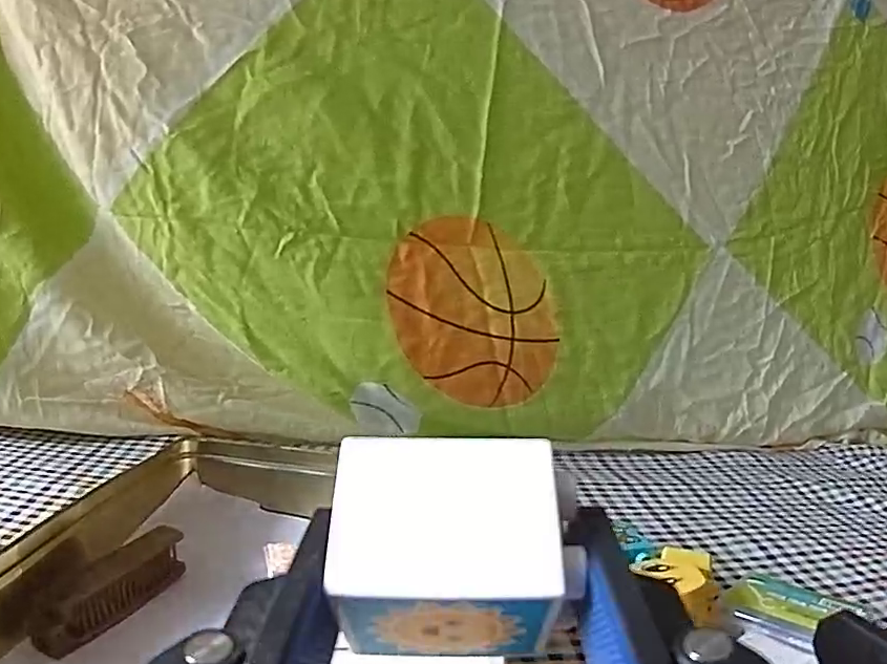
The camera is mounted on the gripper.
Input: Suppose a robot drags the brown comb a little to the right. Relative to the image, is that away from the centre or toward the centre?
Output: Toward the centre.
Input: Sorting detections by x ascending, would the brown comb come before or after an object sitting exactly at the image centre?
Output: Before.
